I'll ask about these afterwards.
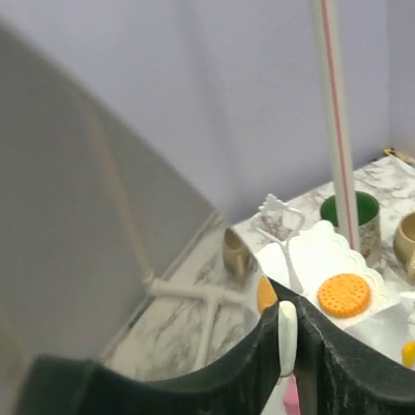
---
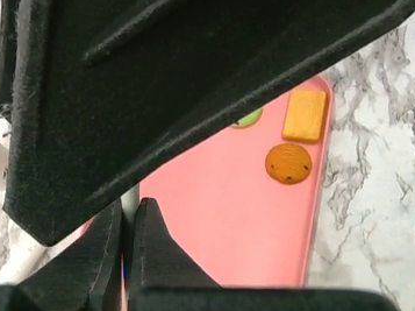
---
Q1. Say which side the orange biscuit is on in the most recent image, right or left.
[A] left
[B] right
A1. B

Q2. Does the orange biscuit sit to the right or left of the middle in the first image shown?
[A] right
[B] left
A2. A

